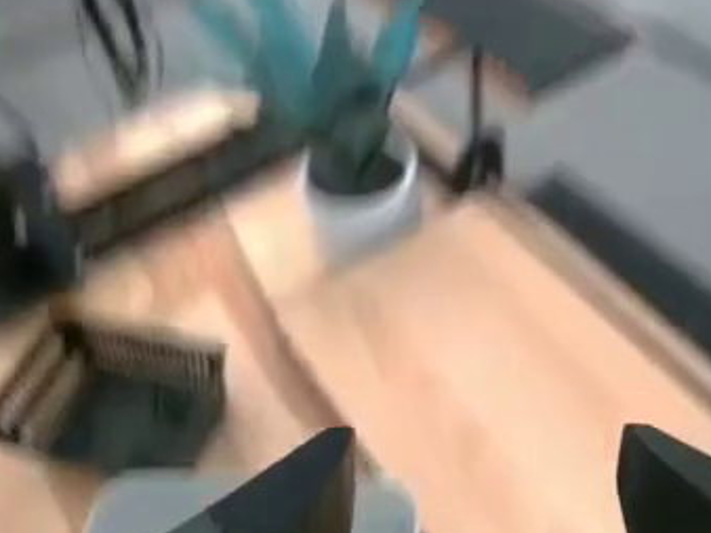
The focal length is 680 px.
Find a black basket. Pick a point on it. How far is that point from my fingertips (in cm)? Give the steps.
Where the fingertips would meet: at (486, 452), depth ≈ 10.9 cm
Black basket: at (112, 397), depth ≈ 53.5 cm
Ahead = object depth - fingertip depth = 53.5 - 10.9 = 42.6 cm
Right of the fingertips ≈ -25.5 cm
Down from the fingertips ≈ 2.9 cm
Total distance = √(ahead² + right² + down²) = √(42.6² + (-25.5)² + 2.9²) = 49.7 cm
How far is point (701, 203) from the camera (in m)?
1.705
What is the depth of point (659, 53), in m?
2.046
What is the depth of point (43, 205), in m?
0.576
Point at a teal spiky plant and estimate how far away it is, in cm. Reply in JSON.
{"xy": [327, 91], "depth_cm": 48.3}
